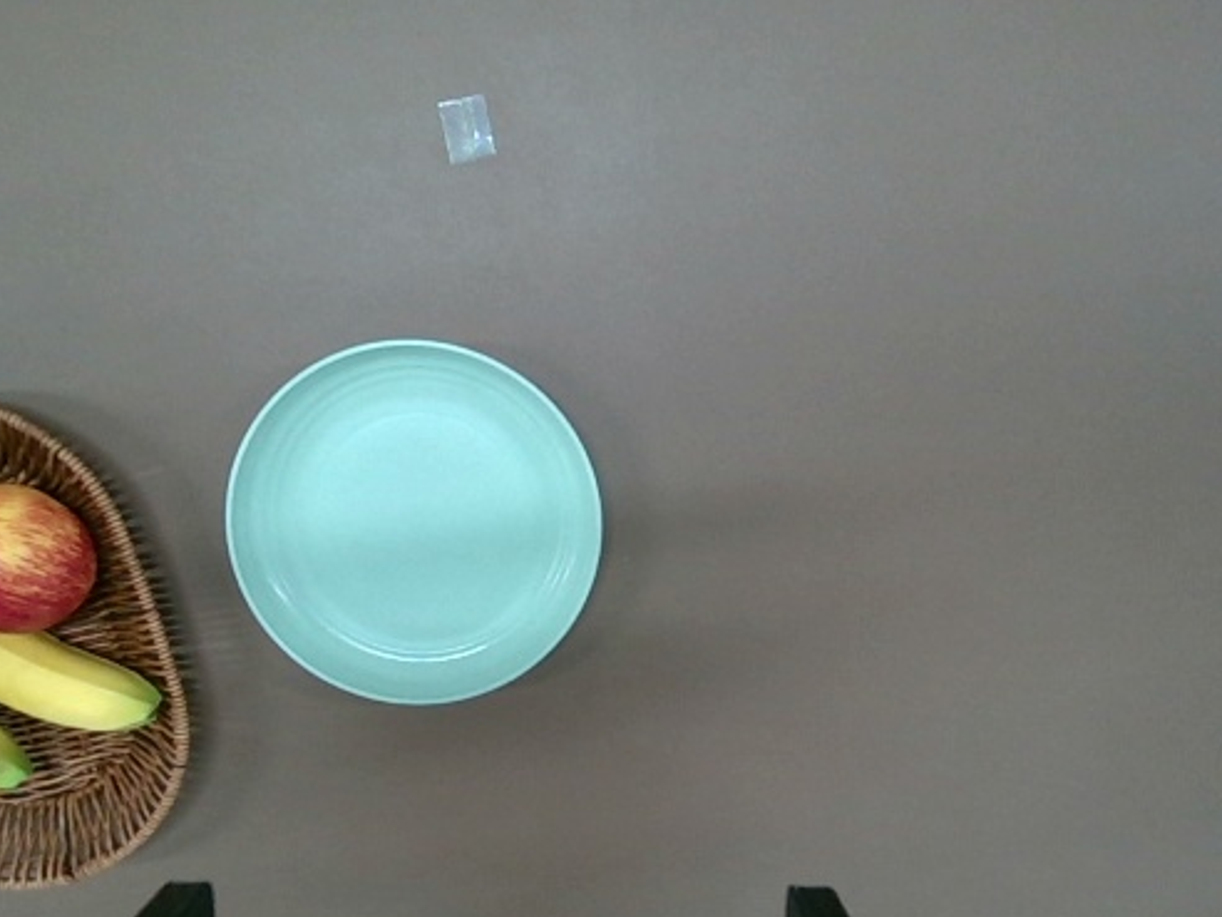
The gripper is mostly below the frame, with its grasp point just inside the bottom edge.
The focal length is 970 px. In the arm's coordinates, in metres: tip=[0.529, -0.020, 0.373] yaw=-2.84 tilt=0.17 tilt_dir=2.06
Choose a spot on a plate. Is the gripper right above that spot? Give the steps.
Plate: at (411, 495)
Spot straight below the gripper: (523, 485)
Error right in the image ≈ -0.061 m
Error up in the image ≈ -0.004 m
Image right, in the arm's axes = (cos(yaw), sin(yaw)) = (cos(-2.84), sin(-2.84)) = (-0.955, -0.297)
Image up, in the arm's axes = (-sin(yaw), cos(yaw)) = (0.297, -0.955)
Move = error right × image right + error up × image up = -0.061 × (-0.955, -0.297) + (-0.004) × (0.297, -0.955) = (0.057, 0.022) m
New position = tip + move = (0.529, -0.020) + (0.057, 0.022) = (0.586, 0.002) m
Length of the move = √(0.057² + 0.022²) = 0.061 m
Lined up (within 0.02 m)? 0.061 ≥ 0.02, so no
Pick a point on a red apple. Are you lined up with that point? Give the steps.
Red apple: at (6, 562)
Spot straight below the gripper: (523, 485)
Error right in the image ≈ -0.247 m
Error up in the image ≈ -0.017 m
Image right, in the arm's axes = (cos(yaw), sin(yaw)) = (cos(-2.84), sin(-2.84)) = (-0.955, -0.297)
Image up, in the arm's axes = (-sin(yaw), cos(yaw)) = (0.297, -0.955)
Move = error right × image right + error up × image up = -0.247 × (-0.955, -0.297) + (-0.017) × (0.297, -0.955) = (0.231, 0.090) m
New position = tip + move = (0.529, -0.020) + (0.231, 0.090) = (0.760, 0.070) m
Length of the move = √(0.231² + 0.090²) = 0.248 m
Lined up (within 0.02 m)? 0.248 ≥ 0.02, so no
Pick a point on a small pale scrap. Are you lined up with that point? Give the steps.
Small pale scrap: at (465, 120)
Spot straight below the gripper: (523, 485)
Error right in the image ≈ -0.023 m
Error up in the image ≈ 0.188 m
Image right, in the arm's axes = (cos(yaw), sin(yaw)) = (cos(-2.84), sin(-2.84)) = (-0.955, -0.297)
Image up, in the arm's axes = (-sin(yaw), cos(yaw)) = (0.297, -0.955)
Move = error right × image right + error up × image up = -0.023 × (-0.955, -0.297) + 0.188 × (0.297, -0.955) = (0.078, -0.173) m
New position = tip + move = (0.529, -0.020) + (0.078, -0.173) = (0.607, -0.193) m
Length of the move = √(0.078² + (-0.173)²) = 0.190 m
Lined up (within 0.02 m)? 0.190 ≥ 0.02, so no
